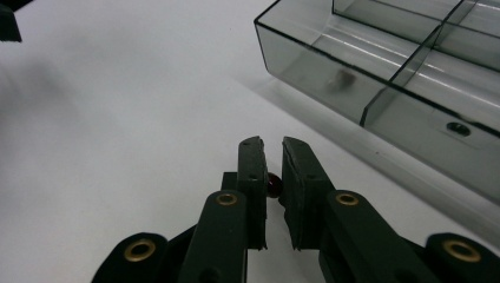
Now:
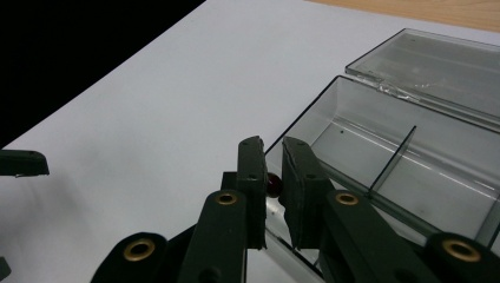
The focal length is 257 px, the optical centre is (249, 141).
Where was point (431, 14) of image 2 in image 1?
out of view
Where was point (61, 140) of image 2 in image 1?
[40, 28]
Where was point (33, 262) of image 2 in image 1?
[13, 145]
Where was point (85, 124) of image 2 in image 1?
[68, 10]
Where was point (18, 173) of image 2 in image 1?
out of view
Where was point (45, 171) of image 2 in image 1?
[15, 37]
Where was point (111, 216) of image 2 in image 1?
[103, 96]
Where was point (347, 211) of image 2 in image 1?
on the gripper
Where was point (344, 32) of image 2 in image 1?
out of view
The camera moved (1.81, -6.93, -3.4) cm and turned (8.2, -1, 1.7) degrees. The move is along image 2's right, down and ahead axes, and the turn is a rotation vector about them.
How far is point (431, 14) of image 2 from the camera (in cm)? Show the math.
In image 1: out of view, so can't triangulate
Depth ≈ 30.2 cm
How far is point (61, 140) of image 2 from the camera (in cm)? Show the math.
In image 1: (40, 28)
Lens distortion: small
Without the rotation = (40, 28) rotated by (-8.2, 1, -1.7) degrees = (55, 76)
Disparity in y = 76 - 140 = -64 px
Pixels from centre = 76 - 141 = -65 px
Depth = (focal length × move down - pixels from centre × move ahead) / disparity = (257 × (-6.93) - (-65) × (-3.4)) / (-64) = (-1781.01 - 221) / (-64) = -2002.01 / (-64) = 31.3 cm
